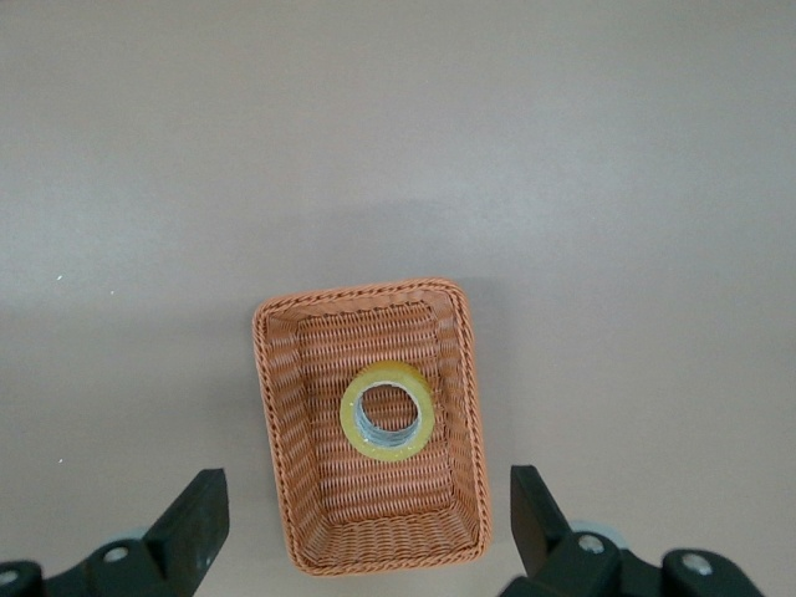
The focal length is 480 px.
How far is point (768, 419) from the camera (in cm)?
59.1
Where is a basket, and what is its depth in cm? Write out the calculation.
Pixel: (361, 515)
Endpoints: (356, 287), (391, 569)
Size in pixels = sqrt((391 - 356)**2 + (569 - 287)**2) = 284 px
Physical size ~ 32.4 cm
Distance = focal length * physical size / size in pixels = 480 * 32.4 / 284 = 54.8 cm
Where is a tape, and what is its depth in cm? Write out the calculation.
Pixel: (391, 447)
Endpoints: (386, 361), (386, 460)
Size in pixels = 460 - 361 = 99 px
Physical size ~ 11.7 cm
Distance = focal length * physical size / size in pixels = 480 * 11.7 / 99 = 56.7 cm
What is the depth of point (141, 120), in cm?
57.8
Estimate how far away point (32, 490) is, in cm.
62.5
